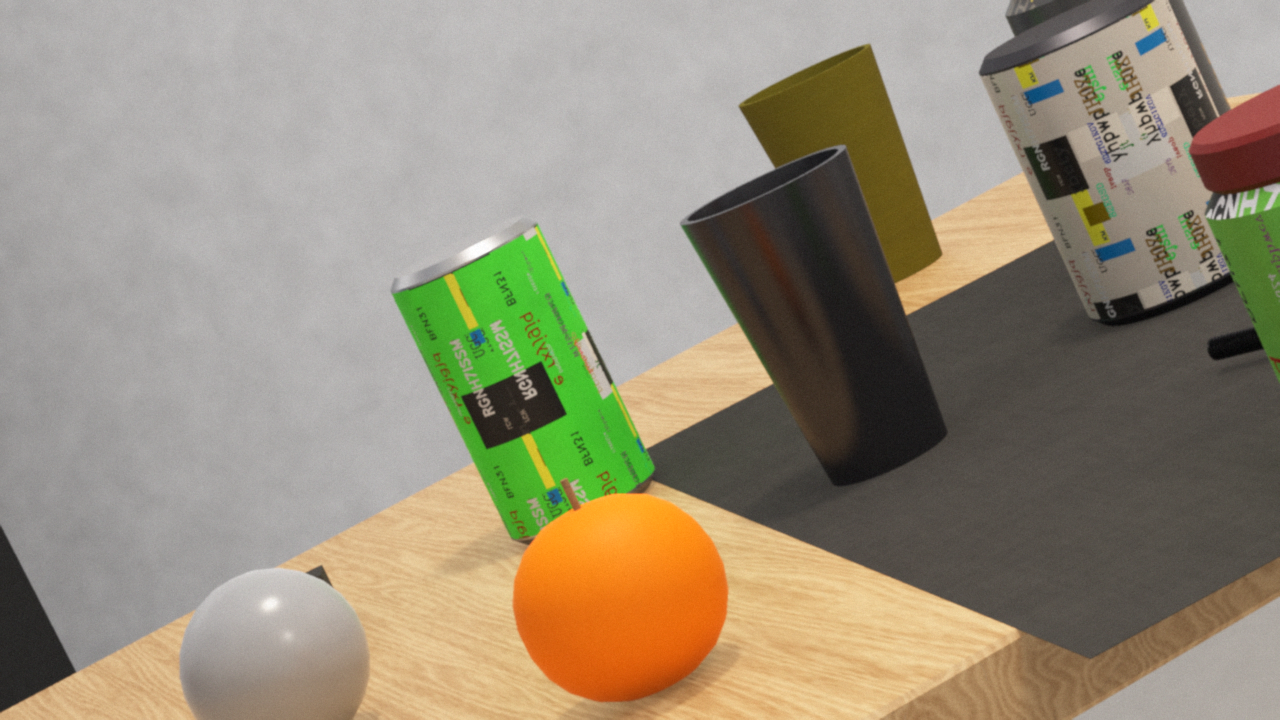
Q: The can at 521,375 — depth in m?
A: 1.240 metres.
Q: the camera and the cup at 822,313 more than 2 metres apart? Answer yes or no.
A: No.
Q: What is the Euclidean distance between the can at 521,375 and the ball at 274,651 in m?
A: 0.220 metres.
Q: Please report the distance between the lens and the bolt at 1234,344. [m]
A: 1.002 metres.
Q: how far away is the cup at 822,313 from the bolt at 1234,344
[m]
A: 0.151 metres.
